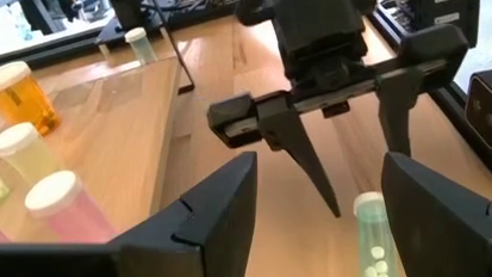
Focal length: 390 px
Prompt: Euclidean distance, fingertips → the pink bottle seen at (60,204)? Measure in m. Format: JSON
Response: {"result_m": 0.163}

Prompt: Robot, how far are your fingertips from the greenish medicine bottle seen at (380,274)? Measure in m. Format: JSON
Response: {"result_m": 0.154}

